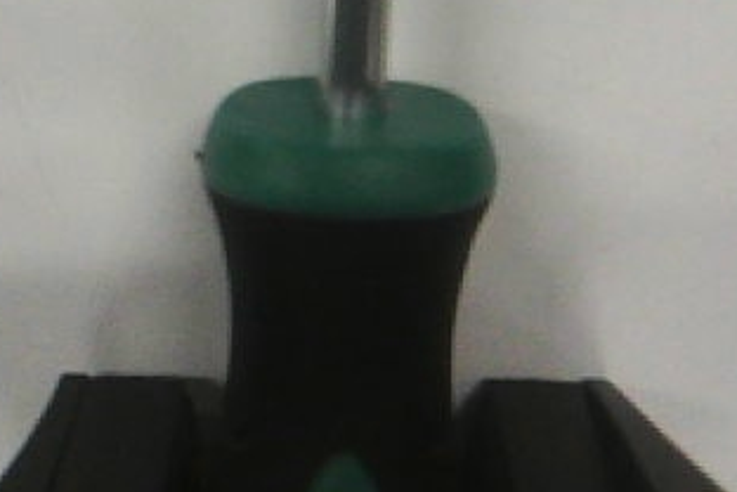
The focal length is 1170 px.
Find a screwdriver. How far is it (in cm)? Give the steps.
Location: (350, 180)
Opposite edges: (208, 192), (489, 195)
Apparent size = √((489 - 208)² + (195 - 192)²) = 281 px
Actual size ≈ 2.3 cm
Distance from the camera = focal length · actual size / apparent size = 1170 · 2.3 / 281 = 9.6 cm
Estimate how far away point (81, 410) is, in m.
0.098
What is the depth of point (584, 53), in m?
0.119
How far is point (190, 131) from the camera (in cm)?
11.3
